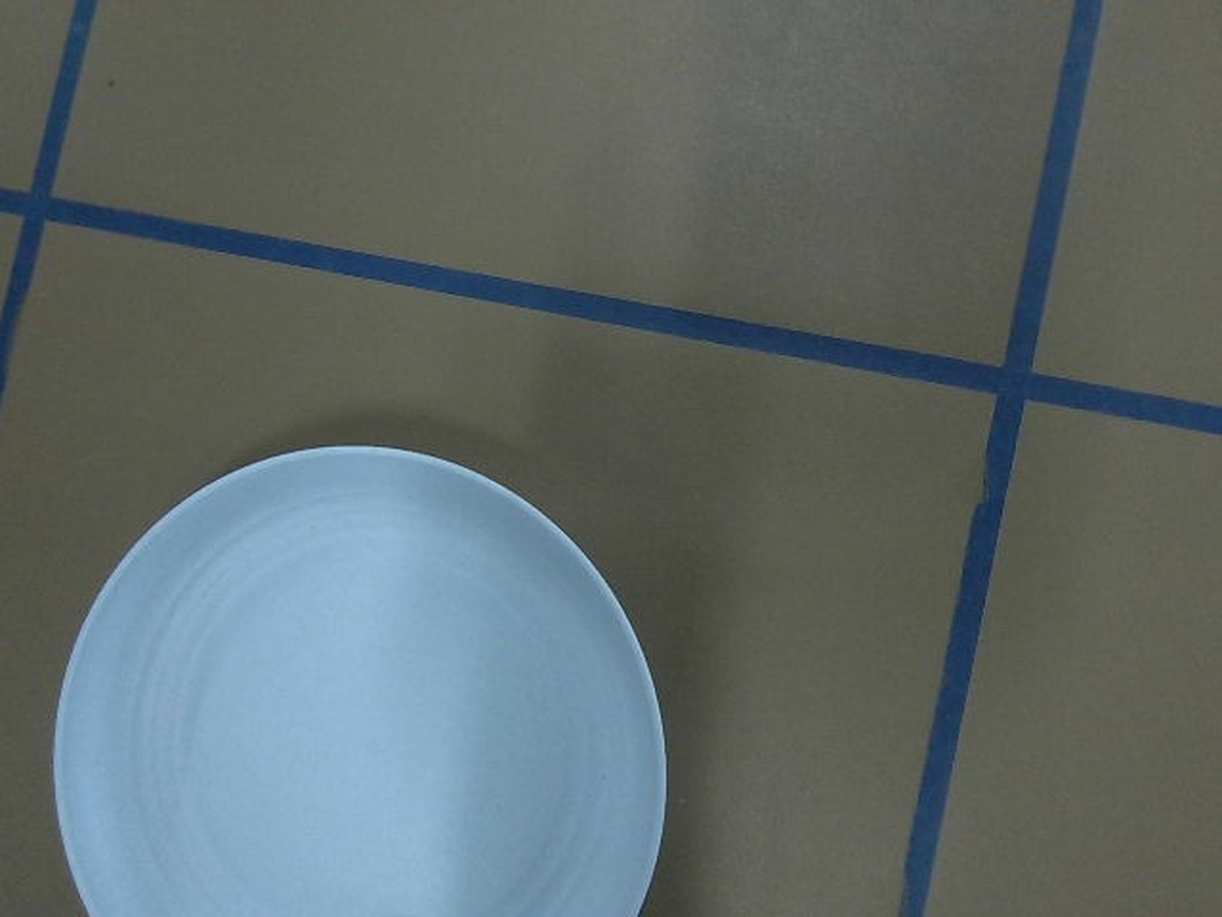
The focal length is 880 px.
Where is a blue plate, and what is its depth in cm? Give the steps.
Pixel: (365, 690)
Edge pixels: (63, 682), (652, 682)
Size in the image = 652 - 63 = 589 px
Real size ≈ 22.2 cm
Distance = focal length * real size / size in the image = 880 * 22.2 / 589 = 33.2 cm
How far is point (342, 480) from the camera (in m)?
0.331
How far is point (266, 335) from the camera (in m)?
0.356
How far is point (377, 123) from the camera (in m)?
0.355
